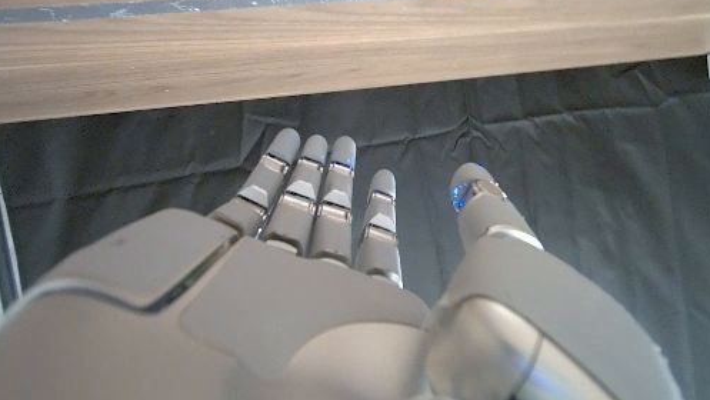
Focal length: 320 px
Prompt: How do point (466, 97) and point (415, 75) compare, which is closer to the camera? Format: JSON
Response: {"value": "point (415, 75)"}

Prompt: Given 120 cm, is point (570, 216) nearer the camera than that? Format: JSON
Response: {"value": true}

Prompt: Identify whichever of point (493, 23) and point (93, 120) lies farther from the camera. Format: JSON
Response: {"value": "point (93, 120)"}

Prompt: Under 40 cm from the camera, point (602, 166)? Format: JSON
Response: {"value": false}

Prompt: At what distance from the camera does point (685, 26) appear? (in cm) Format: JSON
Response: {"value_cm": 44.5}

